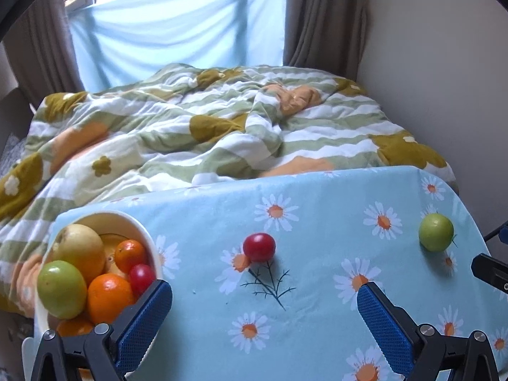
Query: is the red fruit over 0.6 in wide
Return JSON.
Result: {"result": true}
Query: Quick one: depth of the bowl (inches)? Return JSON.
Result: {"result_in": 8}
